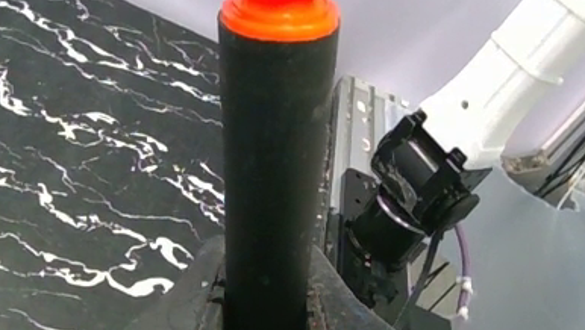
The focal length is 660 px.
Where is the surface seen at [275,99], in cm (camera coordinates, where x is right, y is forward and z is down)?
(-0.2, 8.7, -0.9)

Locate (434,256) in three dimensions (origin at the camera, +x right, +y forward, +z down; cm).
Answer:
(12.8, 59.5, 8.3)

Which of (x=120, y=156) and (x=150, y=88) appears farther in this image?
(x=150, y=88)

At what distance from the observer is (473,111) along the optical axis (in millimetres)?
504

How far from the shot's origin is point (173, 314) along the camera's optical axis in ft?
0.32

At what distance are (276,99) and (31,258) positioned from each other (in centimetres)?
41.6

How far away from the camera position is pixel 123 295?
46.7 cm

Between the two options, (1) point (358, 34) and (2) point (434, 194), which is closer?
(2) point (434, 194)

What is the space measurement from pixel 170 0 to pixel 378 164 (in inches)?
14.50

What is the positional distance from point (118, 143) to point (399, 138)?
24.4 cm

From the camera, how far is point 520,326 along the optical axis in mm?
648

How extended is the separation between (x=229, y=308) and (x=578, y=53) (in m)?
0.43

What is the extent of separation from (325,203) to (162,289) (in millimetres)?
222

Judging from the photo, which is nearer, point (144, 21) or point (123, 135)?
point (123, 135)

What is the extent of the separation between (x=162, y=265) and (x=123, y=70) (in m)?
0.24

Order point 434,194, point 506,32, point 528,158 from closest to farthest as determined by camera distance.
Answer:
point 506,32, point 434,194, point 528,158

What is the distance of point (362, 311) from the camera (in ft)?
0.32

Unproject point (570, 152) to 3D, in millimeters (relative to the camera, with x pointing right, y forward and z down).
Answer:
(357, 848, -16)

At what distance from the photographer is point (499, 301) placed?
0.66 meters

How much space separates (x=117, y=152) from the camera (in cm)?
57.0

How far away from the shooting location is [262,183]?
9.4cm

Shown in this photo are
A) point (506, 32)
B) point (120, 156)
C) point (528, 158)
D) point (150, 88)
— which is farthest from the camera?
point (528, 158)

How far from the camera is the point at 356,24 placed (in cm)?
80.1
